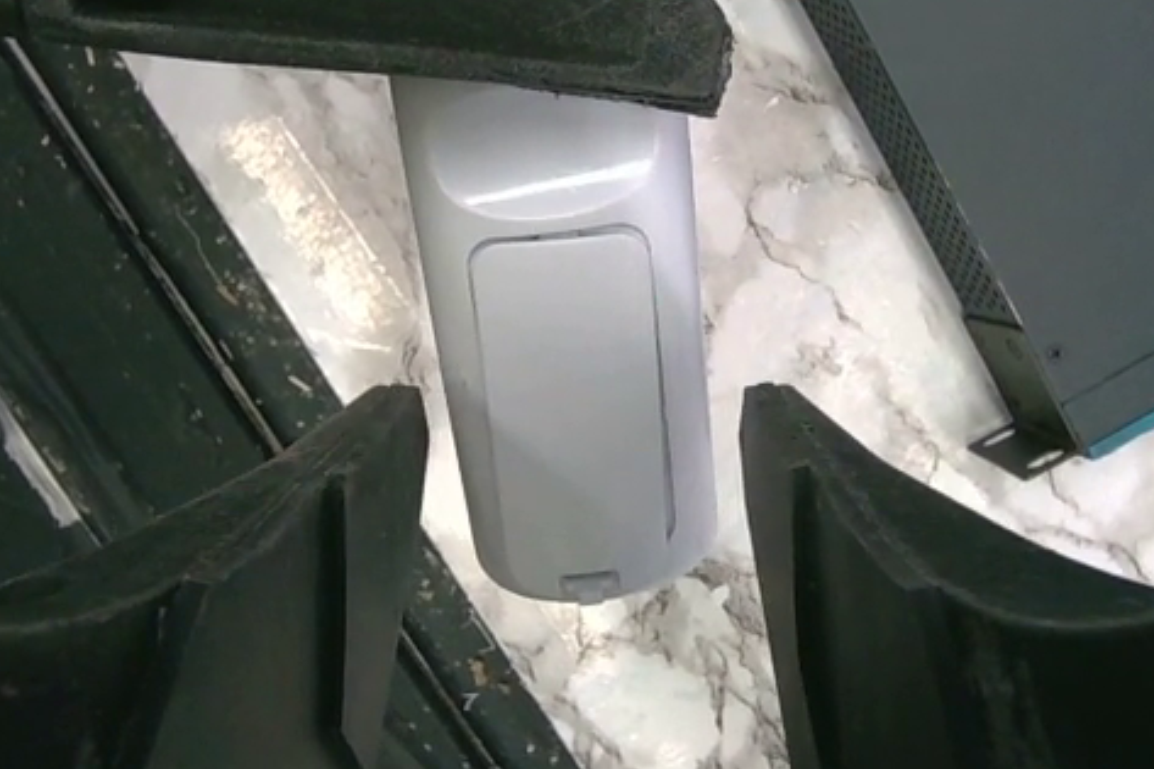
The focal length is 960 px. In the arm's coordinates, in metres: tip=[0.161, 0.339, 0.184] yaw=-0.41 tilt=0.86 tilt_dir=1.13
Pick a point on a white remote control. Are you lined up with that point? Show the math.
White remote control: pixel (552, 201)
Going straight down, the gripper lands at: (582, 406)
Gap right in the picture ≈ -0.005 m
Gap up in the picture ≈ 0.032 m
Picture right, in the arm's axes = (cos(yaw), sin(yaw)) = (cos(-0.41), sin(-0.41)) = (0.917, -0.399)
Picture up, in the arm's axes = (-sin(yaw), cos(yaw)) = (0.399, 0.917)
Move = gap right × picture right + gap up × picture up = -0.005 × (0.917, -0.399) + 0.032 × (0.399, 0.917) = (0.008, 0.031) m
Goal = tip + move = (0.161, 0.339) + (0.008, 0.031) = (0.169, 0.370) m
Distance to move = √(0.008² + 0.031²) = 0.032 m
Lined up (within 0.02 m)? 0.032 ≥ 0.02, so no
